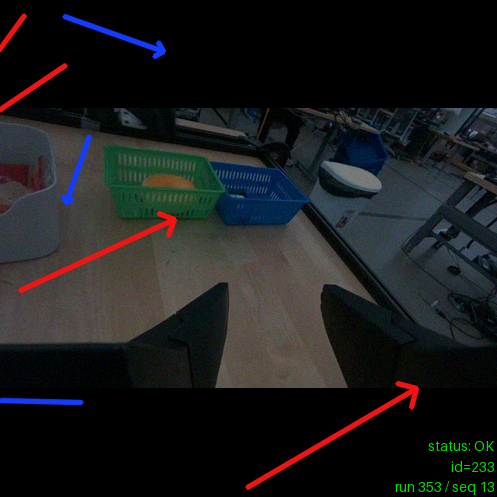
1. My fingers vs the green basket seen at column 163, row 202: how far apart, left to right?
5.1 in to the left
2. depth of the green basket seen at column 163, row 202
13.6 in
